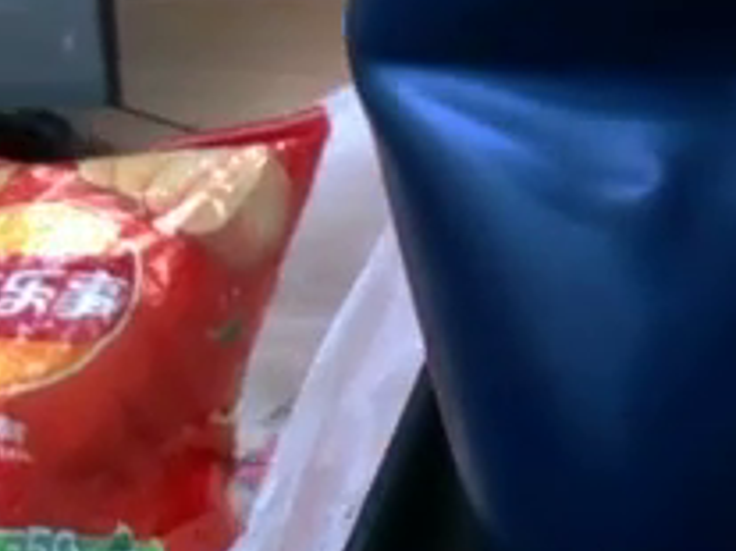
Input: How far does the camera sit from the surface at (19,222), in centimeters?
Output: 37.6 centimetres
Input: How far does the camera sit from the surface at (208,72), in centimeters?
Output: 79.0 centimetres
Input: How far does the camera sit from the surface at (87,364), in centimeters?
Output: 35.3 centimetres
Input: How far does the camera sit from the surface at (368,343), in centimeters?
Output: 35.5 centimetres
